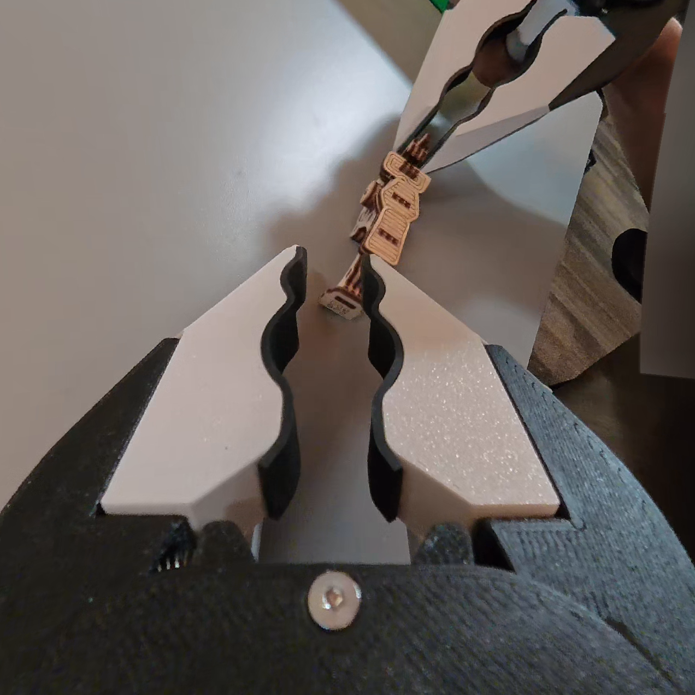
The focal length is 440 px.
depth of the model at <390, 213> - 17.3 centimeters
more remote of the spot at <207, 26> and the spot at <598, 324> - The spot at <598, 324>
depth margin the spot at <192, 352> over the spot at <60, 600> - 3.5 centimeters
